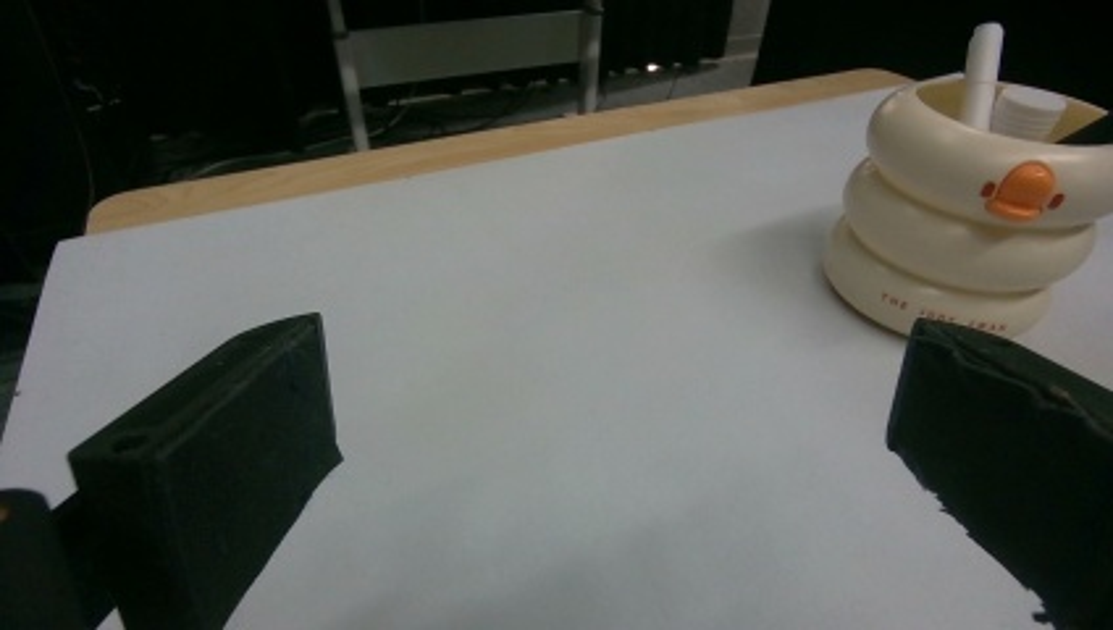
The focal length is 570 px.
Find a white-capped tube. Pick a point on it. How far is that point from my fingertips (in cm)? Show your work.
Where the fingertips would meet: pixel (605, 353), depth ≈ 11.4 cm
White-capped tube: pixel (1027, 106), depth ≈ 24.7 cm
Forward = object depth - fingertip depth = 24.7 - 11.4 = 13.3 cm
Right of the fingertips ≈ 19.6 cm
Down from the fingertips ≈ -9.9 cm
Total distance = sqrt(forward^2 + right^2 + down^2) = sqrt(13.3^2 + 19.6^2 + (-9.9)^2) = 25.7 cm
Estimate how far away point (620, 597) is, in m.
0.178
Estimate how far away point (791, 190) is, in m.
0.390
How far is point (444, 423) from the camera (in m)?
0.228
